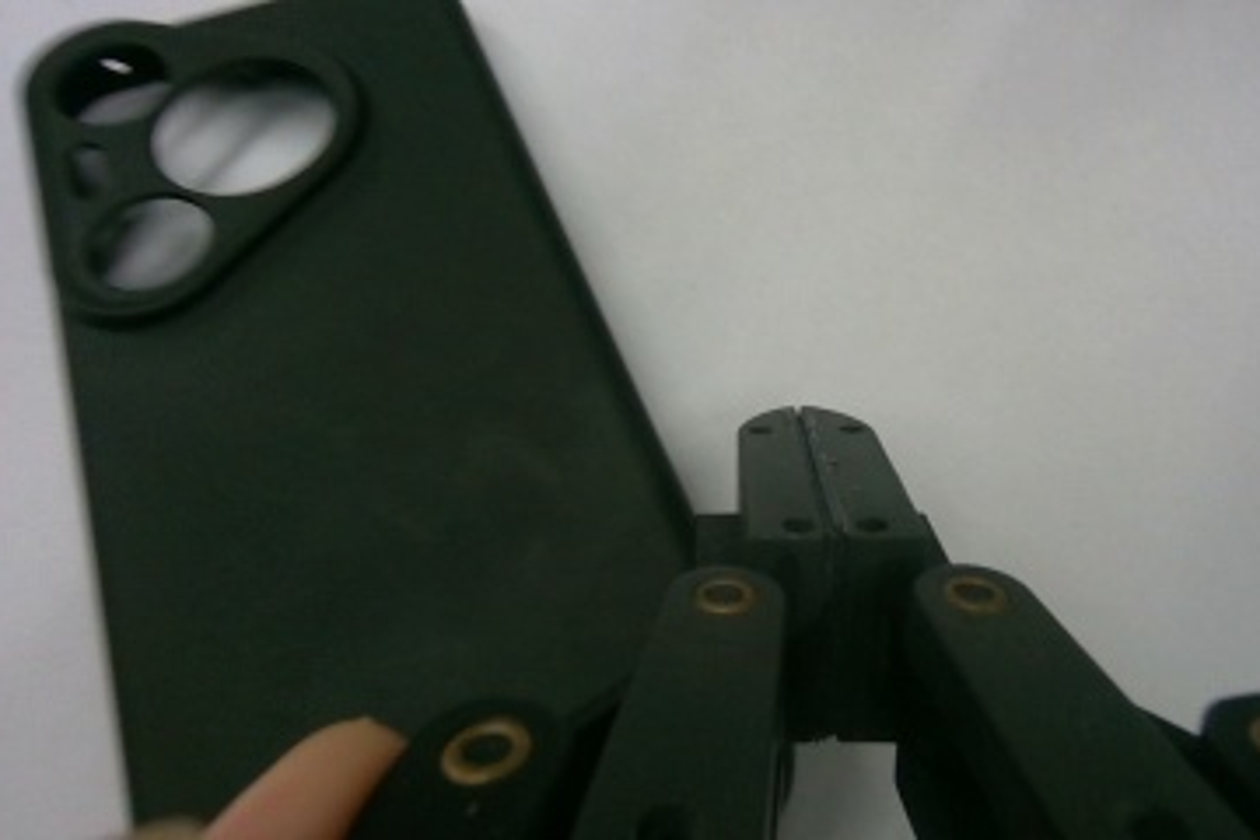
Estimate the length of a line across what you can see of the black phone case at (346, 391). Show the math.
Physical span ≈ 7.0 cm
Edge pixels: (83, 431), (612, 351)
Span in pixels = sqrt((612 - 83)^2 + (431 - 351)^2) = 535 px
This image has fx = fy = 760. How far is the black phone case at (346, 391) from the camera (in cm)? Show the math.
Distance = focal length * physical span / span in pixels = 760 * 7.0 / 535 = 9.9 cm
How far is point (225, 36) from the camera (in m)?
0.14
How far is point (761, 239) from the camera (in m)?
0.14
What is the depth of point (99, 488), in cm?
9.6
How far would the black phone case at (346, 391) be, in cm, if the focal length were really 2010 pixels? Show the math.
Distance = focal length * physical span / span in pixels = 2010 * 7.0 / 535 = 26.3 cm
